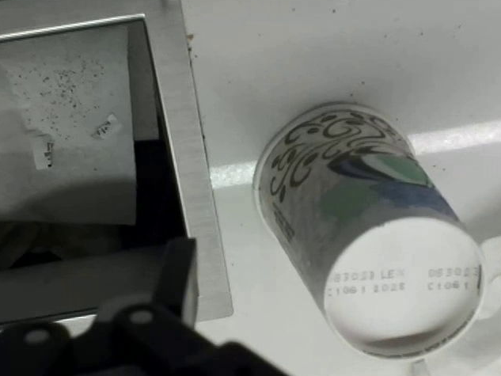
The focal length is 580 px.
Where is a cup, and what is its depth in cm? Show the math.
Location: (365, 206)
Opposite edges: (299, 278), (436, 187)
Apparent span = sqrt((436 - 299)**2 + (278 - 187)**2) = 164 px
Actual span ~ 6.3 cm
Distance from the camera = focal length * actual span / apparent span = 580 * 6.3 / 164 = 22.3 cm
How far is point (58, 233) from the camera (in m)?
0.451
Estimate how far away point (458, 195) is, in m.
0.323
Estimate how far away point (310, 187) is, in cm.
24.5
